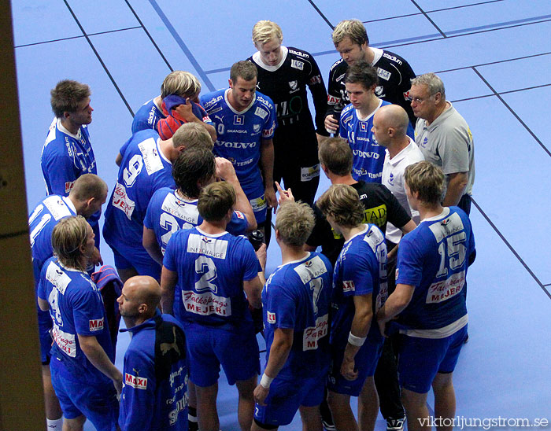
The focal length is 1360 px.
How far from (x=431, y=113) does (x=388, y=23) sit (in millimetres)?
8784

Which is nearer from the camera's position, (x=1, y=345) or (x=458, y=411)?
(x=1, y=345)

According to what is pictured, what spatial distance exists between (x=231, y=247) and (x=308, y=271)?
1.85 feet

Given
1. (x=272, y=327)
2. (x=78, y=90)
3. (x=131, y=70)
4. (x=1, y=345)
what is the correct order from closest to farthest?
(x=1, y=345)
(x=272, y=327)
(x=78, y=90)
(x=131, y=70)

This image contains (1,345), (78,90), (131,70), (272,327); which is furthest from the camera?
(131,70)

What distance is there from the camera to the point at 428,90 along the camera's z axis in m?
9.30

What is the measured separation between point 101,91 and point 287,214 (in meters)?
9.46

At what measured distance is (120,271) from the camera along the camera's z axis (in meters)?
9.85

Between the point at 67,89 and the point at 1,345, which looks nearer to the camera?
the point at 1,345

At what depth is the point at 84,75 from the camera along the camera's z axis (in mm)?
16250

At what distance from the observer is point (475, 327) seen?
10602mm

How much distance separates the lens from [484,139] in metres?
14.6

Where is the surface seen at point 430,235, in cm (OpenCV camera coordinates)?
(81, 10, 707)

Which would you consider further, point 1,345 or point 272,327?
point 272,327

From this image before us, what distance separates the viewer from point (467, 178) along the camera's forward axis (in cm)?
956

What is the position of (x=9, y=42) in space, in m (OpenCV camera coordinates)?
(-0.37, -0.24, 1.91)

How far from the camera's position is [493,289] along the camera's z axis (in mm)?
11227

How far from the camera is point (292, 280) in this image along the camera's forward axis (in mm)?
6684

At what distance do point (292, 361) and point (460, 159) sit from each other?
271 cm

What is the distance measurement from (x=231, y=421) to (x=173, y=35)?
30.7ft

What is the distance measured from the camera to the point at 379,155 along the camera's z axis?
380 inches

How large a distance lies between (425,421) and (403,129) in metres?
1.95

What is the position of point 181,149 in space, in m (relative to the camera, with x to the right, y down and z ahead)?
(-0.58, -0.41, 8.32)
